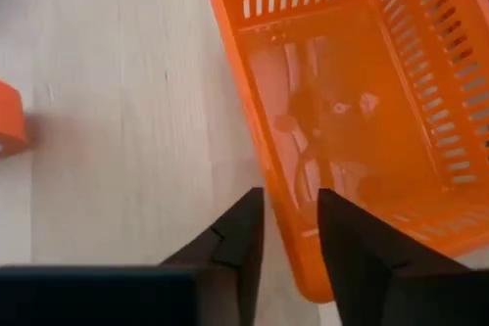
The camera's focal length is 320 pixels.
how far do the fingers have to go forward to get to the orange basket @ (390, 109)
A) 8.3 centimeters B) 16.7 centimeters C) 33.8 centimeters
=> A
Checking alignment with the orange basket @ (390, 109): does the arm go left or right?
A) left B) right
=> B
